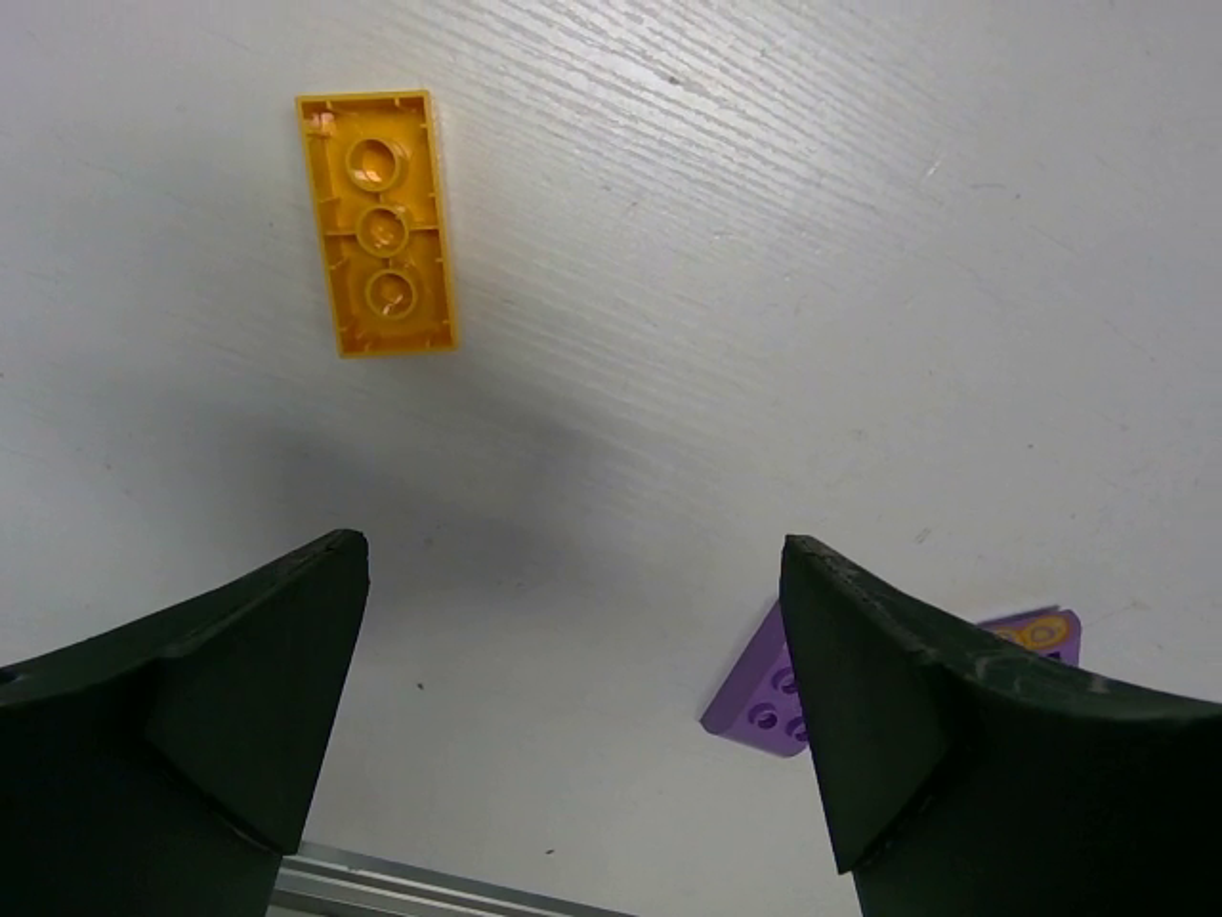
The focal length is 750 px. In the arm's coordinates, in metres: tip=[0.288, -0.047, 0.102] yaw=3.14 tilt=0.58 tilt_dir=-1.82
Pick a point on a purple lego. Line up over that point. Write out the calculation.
Purple lego: pixel (753, 711)
Going straight down, the gripper lands at: (536, 426)
Error right in the picture ~ 0.071 m
Error up in the picture ~ -0.101 m
Picture right, in the arm's axes = (cos(yaw), sin(yaw)) = (cos(3.14), sin(3.14)) = (-1.000, 0.002)
Picture up, in the arm's axes = (-sin(yaw), cos(yaw)) = (-0.002, -1.000)
Move = error right * picture right + error up * picture up = 0.071 * (-1.000, 0.002) + (-0.101) * (-0.002, -1.000) = (-0.071, 0.101) m
Target = tip + move = (0.288, -0.047) + (-0.071, 0.101) = (0.217, 0.054) m
Length of the move = sqrt((-0.071)**2 + 0.101**2) = 0.123 m
Already lined up (within 0.02 m)? 0.123 >= 0.02, so no
